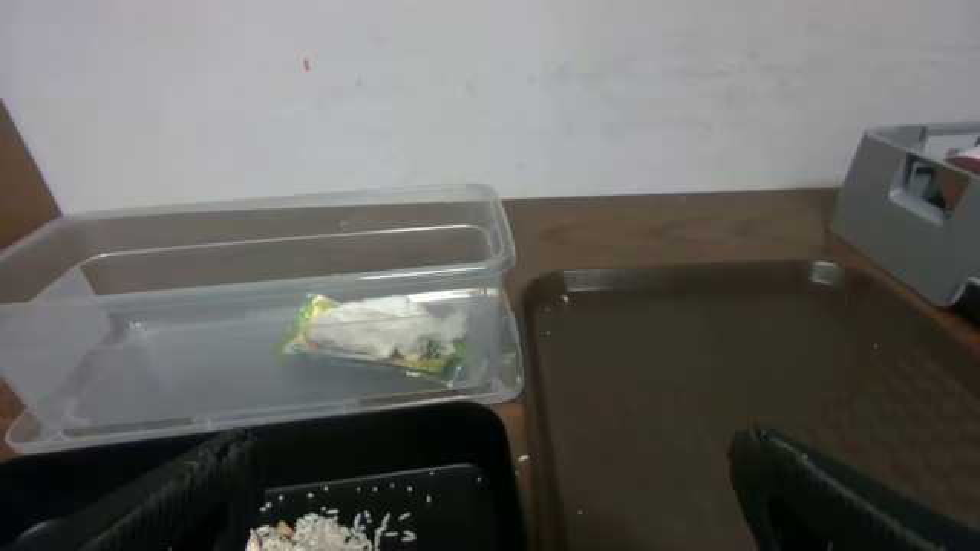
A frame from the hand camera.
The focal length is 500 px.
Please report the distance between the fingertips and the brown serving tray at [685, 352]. about 298mm
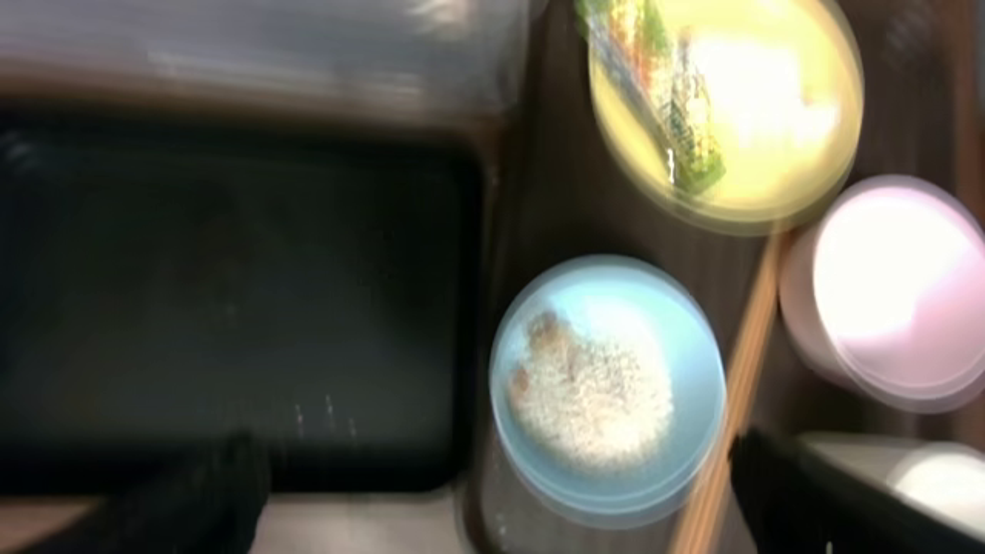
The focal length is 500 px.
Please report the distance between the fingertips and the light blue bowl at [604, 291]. about 203mm
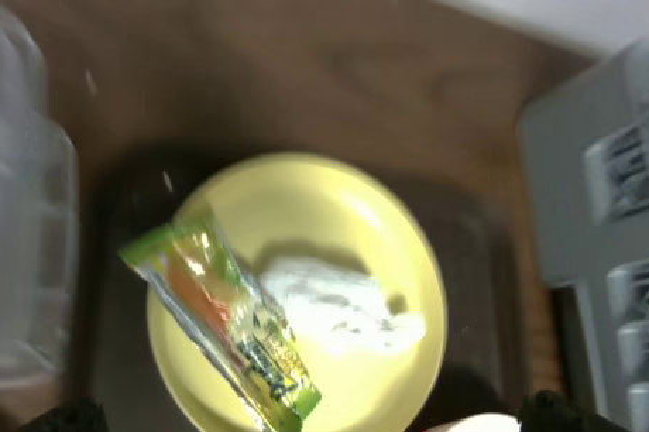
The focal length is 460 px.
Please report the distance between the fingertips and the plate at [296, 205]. about 208mm
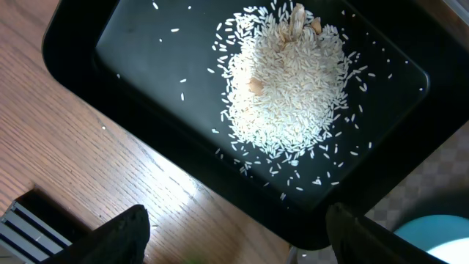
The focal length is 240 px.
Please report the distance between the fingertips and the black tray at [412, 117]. about 189mm
